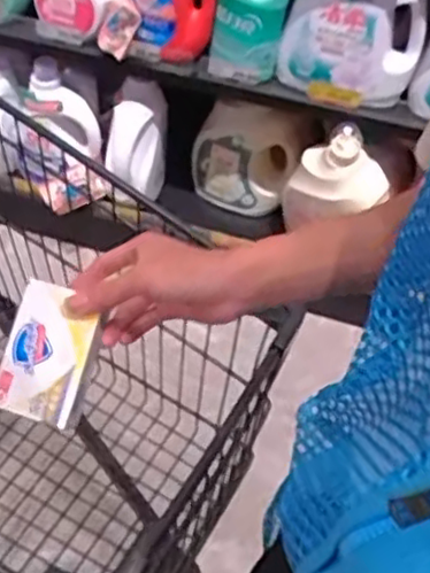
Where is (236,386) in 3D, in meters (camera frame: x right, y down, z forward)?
(0.022, 0.113, 0.884)

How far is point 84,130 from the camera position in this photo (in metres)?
1.626

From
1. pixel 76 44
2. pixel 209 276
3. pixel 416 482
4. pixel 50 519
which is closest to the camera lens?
pixel 416 482

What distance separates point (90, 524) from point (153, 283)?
0.490m

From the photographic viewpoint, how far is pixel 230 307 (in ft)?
1.753

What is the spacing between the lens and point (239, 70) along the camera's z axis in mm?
1423

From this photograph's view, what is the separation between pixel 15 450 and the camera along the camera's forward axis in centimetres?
97.8

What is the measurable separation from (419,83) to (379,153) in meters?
0.320

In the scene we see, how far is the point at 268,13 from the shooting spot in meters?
1.327

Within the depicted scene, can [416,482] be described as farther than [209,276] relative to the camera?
No

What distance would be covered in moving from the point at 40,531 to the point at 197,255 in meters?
0.528

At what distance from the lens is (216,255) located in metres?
0.524

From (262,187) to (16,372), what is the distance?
1252 mm

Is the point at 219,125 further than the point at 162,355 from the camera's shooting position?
Yes

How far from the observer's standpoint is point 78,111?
1.592 meters

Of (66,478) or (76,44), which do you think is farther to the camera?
(76,44)

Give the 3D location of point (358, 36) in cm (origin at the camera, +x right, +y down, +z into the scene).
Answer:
(25.1, -44.4, 131.7)

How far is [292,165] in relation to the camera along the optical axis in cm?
173.4

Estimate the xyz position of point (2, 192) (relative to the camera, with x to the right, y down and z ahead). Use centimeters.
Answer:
(-51.6, -22.8, 175.2)

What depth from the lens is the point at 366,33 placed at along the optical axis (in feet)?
4.295

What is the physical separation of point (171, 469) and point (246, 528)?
22.03 inches

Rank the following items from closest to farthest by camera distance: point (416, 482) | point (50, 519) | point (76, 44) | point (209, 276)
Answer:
point (416, 482), point (209, 276), point (50, 519), point (76, 44)

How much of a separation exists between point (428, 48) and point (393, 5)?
0.451 feet
